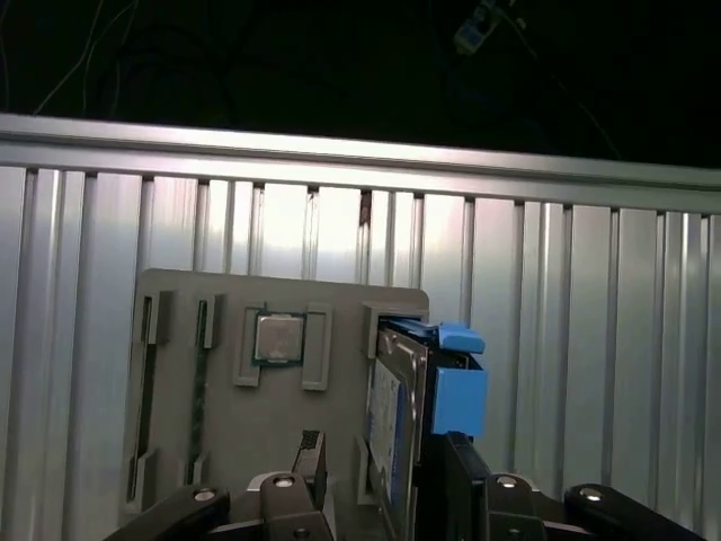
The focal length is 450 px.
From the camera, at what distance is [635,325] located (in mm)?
352

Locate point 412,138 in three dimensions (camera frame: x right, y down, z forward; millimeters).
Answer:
(137, -362, 1163)

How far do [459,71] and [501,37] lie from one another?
15.7 cm

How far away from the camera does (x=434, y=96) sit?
1.17 m

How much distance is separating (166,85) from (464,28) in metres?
0.80

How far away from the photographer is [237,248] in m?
0.33

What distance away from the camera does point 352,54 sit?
3.781 ft

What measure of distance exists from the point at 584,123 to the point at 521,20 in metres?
0.33

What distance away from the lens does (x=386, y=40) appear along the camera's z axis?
1.16 meters

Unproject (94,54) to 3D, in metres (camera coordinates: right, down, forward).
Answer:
(-0.677, -0.564, 1.119)

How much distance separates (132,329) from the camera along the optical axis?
31.7cm

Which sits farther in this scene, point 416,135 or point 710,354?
point 416,135

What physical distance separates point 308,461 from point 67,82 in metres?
1.34

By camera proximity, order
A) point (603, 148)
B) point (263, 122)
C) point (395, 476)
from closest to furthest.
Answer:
point (395, 476)
point (263, 122)
point (603, 148)

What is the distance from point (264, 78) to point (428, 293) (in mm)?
995

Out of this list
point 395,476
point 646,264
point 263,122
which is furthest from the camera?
point 263,122

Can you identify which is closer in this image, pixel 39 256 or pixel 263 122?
pixel 39 256

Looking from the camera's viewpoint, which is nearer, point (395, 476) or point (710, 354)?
point (395, 476)

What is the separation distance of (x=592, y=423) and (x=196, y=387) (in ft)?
0.98

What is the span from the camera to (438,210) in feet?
1.12

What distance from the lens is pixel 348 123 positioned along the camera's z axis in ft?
3.75

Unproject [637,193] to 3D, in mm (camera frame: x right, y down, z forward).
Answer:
(222, -67, 354)

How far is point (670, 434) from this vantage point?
0.35 metres
